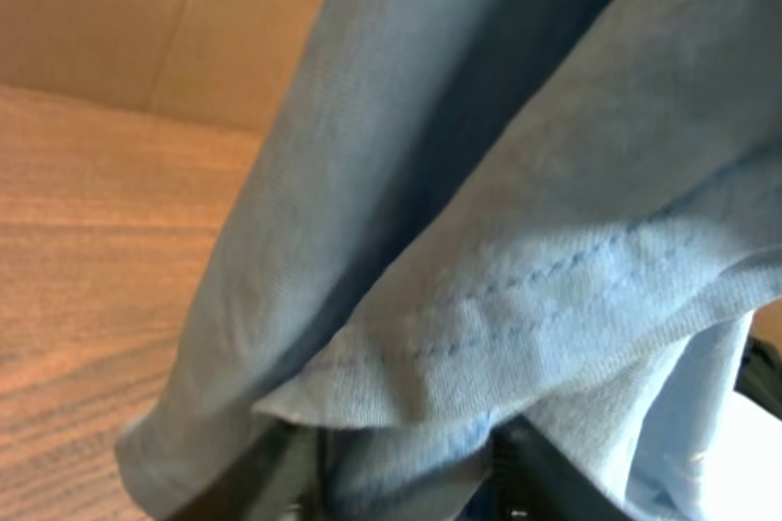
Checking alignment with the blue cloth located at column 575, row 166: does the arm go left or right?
Right
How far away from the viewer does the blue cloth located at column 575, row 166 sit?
62 millimeters
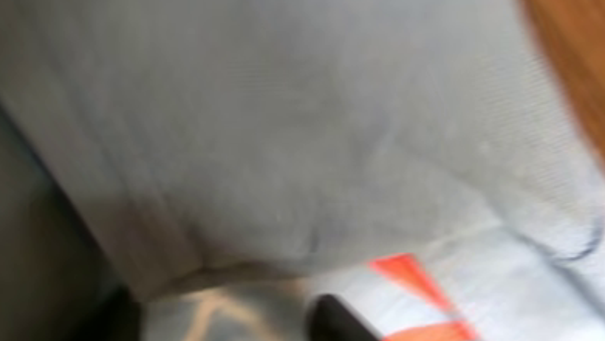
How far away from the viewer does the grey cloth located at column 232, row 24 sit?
89 millimeters
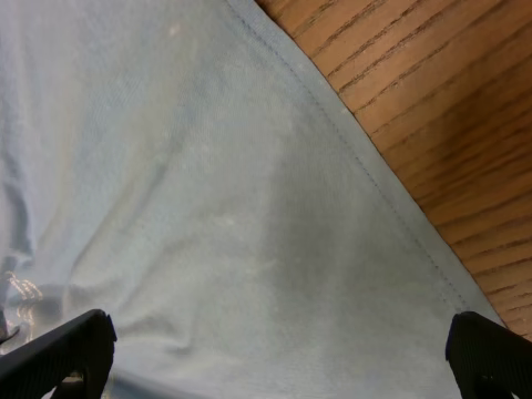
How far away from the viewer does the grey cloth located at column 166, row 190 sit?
197 millimeters
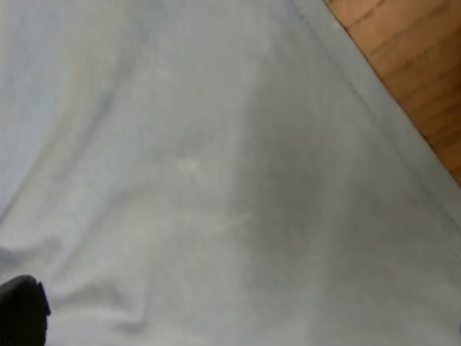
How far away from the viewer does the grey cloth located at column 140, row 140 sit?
194 millimeters
